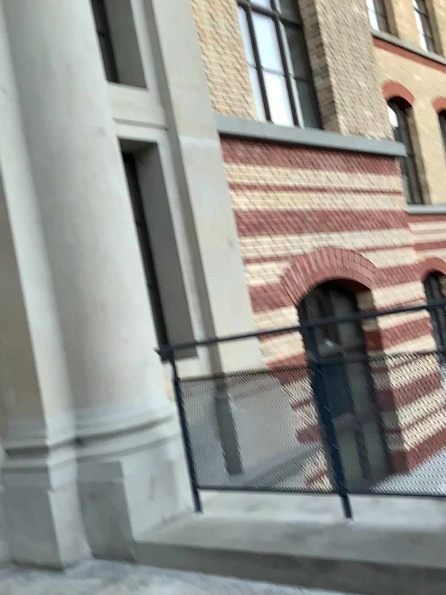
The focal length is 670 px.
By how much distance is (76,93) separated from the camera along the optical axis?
431 centimetres

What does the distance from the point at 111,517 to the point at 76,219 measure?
182 centimetres

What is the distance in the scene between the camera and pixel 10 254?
170 inches

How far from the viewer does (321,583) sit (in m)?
2.99

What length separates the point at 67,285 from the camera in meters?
4.26

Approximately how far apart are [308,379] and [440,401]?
70 centimetres

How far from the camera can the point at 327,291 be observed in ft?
11.0

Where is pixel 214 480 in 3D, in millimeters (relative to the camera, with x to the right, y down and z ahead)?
(-48, 1084, 4003)

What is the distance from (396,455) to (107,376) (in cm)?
189

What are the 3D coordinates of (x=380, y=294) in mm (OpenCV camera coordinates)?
(766, -12, 3209)

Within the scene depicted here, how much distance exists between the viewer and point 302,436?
3552 mm

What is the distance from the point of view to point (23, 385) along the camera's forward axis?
434 cm

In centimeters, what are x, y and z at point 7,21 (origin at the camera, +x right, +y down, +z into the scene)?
(-141, -180, 437)

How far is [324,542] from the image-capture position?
9.99ft

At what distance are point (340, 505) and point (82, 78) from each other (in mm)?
3052

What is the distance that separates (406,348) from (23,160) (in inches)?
109

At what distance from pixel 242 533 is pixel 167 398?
3.70 ft

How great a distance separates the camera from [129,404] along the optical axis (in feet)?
13.9
